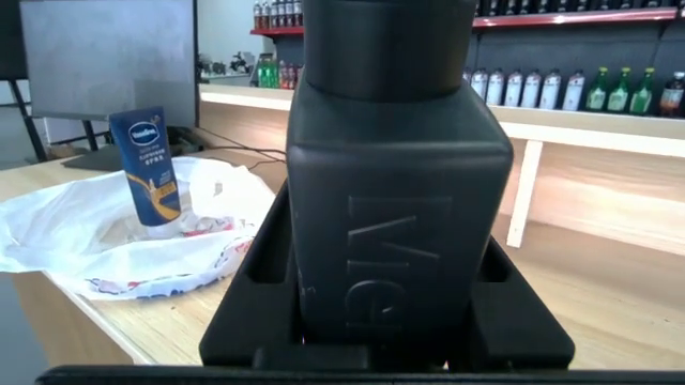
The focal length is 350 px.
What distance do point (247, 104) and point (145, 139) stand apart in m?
0.275

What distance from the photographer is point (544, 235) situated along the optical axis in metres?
0.476

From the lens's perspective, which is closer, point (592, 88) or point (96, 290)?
point (96, 290)

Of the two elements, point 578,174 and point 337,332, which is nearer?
point 337,332

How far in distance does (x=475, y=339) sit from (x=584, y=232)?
1.673ft

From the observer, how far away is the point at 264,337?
67mm

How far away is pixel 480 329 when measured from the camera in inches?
2.73

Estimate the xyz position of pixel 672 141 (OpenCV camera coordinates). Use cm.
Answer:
(33.7, -5.1, 35.1)

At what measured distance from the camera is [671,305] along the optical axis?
13.69 inches

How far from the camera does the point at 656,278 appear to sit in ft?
1.263

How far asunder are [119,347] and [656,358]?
1.625 ft

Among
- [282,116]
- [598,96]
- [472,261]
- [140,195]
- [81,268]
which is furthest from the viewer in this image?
[598,96]

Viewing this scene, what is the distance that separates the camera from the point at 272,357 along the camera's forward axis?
6.0 centimetres

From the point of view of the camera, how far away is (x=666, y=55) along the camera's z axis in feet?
4.578

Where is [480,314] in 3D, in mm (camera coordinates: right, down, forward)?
(29, 26, 72)

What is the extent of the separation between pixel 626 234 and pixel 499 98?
55.72 inches

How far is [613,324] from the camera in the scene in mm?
330

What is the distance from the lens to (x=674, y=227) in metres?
0.423

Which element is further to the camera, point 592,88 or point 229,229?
point 592,88

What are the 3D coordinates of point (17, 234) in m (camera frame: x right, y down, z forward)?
(-0.392, 0.053, 0.420)

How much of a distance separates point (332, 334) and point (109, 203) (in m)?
0.576

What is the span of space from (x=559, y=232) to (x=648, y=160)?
0.133 meters

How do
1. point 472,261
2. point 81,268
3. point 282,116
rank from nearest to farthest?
point 472,261, point 81,268, point 282,116
